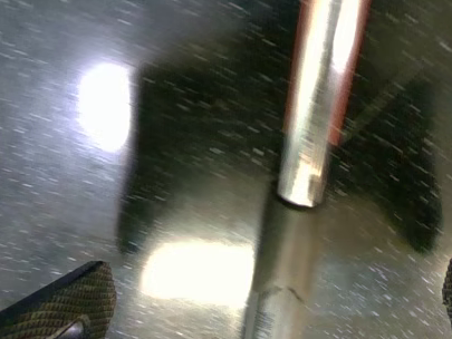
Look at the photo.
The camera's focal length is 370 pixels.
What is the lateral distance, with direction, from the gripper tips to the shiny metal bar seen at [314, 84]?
Right by 0.7 cm
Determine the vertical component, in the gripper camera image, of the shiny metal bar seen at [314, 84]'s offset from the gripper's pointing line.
Up by 5.1 cm
